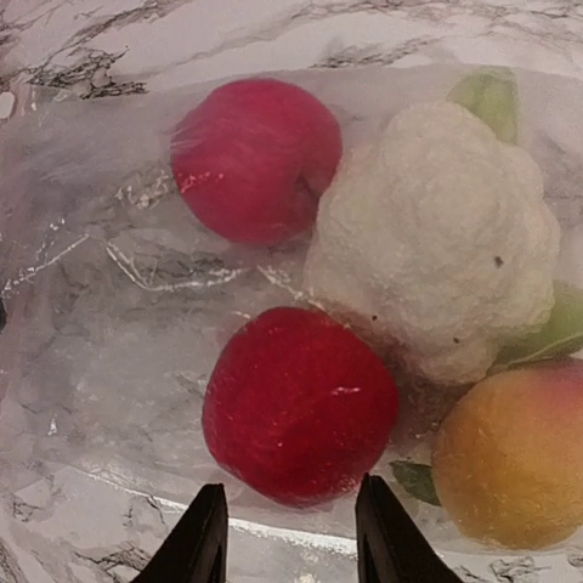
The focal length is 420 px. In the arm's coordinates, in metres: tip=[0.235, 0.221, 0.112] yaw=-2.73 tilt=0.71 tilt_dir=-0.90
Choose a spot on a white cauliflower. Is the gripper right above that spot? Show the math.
White cauliflower: at (432, 254)
Where the gripper would land: (312, 468)
Gap right in the image ≈ 0.042 m
Gap up in the image ≈ 0.069 m
Image right, in the arm's axes = (cos(yaw), sin(yaw)) = (cos(-2.73), sin(-2.73)) = (-0.916, -0.400)
Image up, in the arm's axes = (-sin(yaw), cos(yaw)) = (0.400, -0.916)
Move = gap right × image right + gap up × image up = 0.042 × (-0.916, -0.400) + 0.069 × (0.400, -0.916) = (-0.011, -0.080) m
New position = tip + move = (0.235, 0.221) + (-0.011, -0.080) = (0.224, 0.141) m
Length of the move = √((-0.011)² + (-0.080)²) = 0.081 m
Lined up (within 0.02 m)? 0.081 ≥ 0.02, so no
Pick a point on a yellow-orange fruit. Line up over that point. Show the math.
Yellow-orange fruit: at (525, 452)
Where the gripper would land: (312, 468)
Gap right in the image ≈ 0.071 m
Gap up in the image ≈ 0.002 m
Image right, in the arm's axes = (cos(yaw), sin(yaw)) = (cos(-2.73), sin(-2.73)) = (-0.916, -0.400)
Image up, in the arm's axes = (-sin(yaw), cos(yaw)) = (0.400, -0.916)
Move = gap right × image right + gap up × image up = 0.071 × (-0.916, -0.400) + 0.002 × (0.400, -0.916) = (-0.064, -0.030) m
New position = tip + move = (0.235, 0.221) + (-0.064, -0.030) = (0.171, 0.191) m
Length of the move = √((-0.064)² + (-0.030)²) = 0.071 m
Lined up before the move (within 0.02 m)? 0.071 ≥ 0.02, so no
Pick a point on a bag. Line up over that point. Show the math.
Bag: at (63, 218)
Where the gripper would land: (312, 468)
Gap right in the image ≈ -0.177 m
Gap up in the image ≈ 0.133 m
Image right, in the arm's axes = (cos(yaw), sin(yaw)) = (cos(-2.73), sin(-2.73)) = (-0.916, -0.400)
Image up, in the arm's axes = (-sin(yaw), cos(yaw)) = (0.400, -0.916)
Move = gap right × image right + gap up × image up = -0.177 × (-0.916, -0.400) + 0.133 × (0.400, -0.916) = (0.215, -0.051) m
New position = tip + move = (0.235, 0.221) + (0.215, -0.051) = (0.450, 0.170) m
Length of the move = √(0.215² + (-0.051)²) = 0.221 m
Lined up before the move (within 0.02 m)? 0.221 ≥ 0.02, so no
